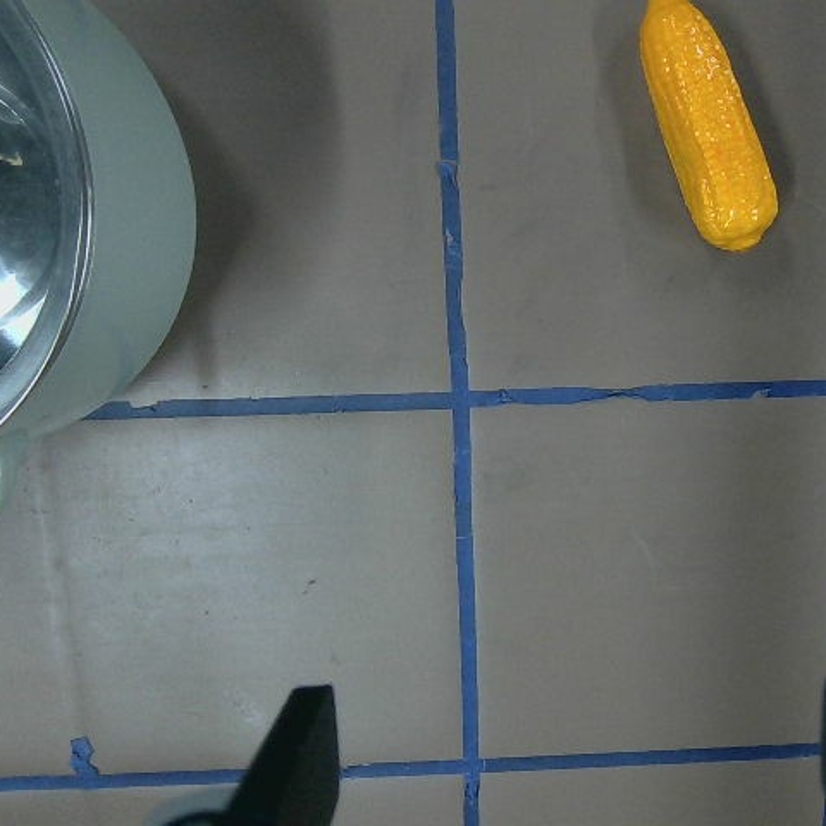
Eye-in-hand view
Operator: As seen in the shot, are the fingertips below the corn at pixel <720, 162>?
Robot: yes
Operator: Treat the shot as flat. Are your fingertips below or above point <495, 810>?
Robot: above
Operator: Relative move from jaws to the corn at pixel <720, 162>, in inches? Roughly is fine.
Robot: right: 4 in, then up: 6 in, then forward: 10 in
